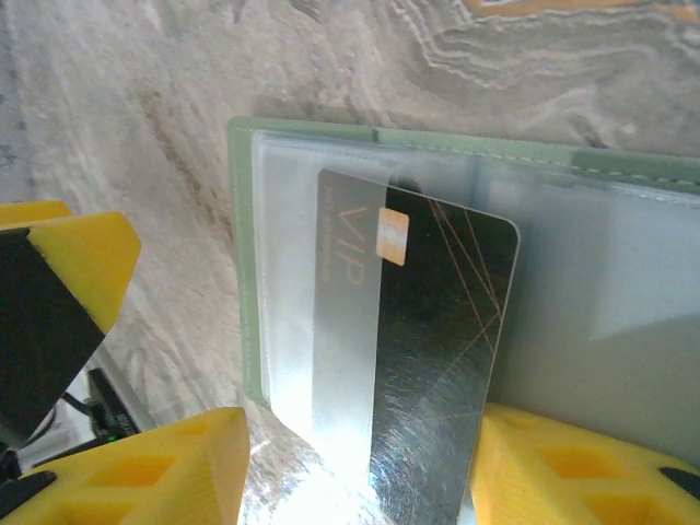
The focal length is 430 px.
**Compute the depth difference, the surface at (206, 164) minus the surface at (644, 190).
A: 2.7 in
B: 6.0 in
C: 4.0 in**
C

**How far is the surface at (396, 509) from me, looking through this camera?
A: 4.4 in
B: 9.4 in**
A

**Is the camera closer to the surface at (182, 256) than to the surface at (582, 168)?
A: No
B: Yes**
A

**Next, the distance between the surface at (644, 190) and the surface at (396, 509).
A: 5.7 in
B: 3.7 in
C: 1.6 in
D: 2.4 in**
B

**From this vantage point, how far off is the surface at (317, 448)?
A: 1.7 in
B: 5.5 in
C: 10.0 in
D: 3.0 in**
B

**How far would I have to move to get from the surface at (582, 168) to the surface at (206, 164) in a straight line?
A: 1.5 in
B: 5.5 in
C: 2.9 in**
B

